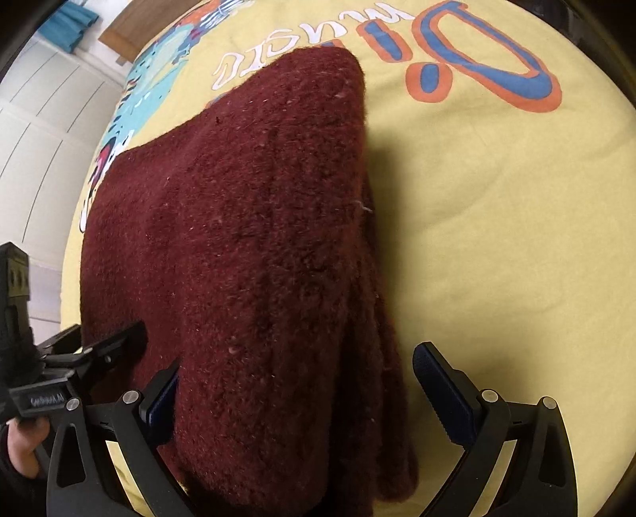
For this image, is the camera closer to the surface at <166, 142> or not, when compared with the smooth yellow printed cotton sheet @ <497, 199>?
no

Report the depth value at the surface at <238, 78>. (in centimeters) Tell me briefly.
The surface at <238, 78> lies at roughly 20.7 centimeters from the camera.

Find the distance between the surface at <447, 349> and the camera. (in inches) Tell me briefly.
Measured from the camera, the surface at <447, 349> is 3.7 inches away.

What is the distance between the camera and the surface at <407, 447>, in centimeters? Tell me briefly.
In camera coordinates, the surface at <407, 447> has a depth of 8.5 centimeters.

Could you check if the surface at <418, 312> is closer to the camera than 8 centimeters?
no

